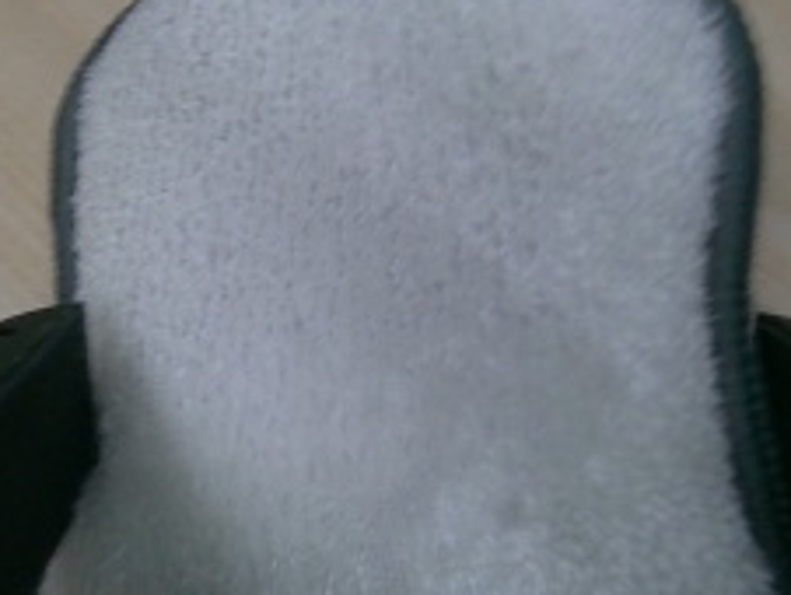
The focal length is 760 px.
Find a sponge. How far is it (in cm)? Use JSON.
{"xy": [432, 505], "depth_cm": 8.5}
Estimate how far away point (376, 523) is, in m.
0.085
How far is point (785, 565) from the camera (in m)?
0.080
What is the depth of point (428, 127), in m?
0.102
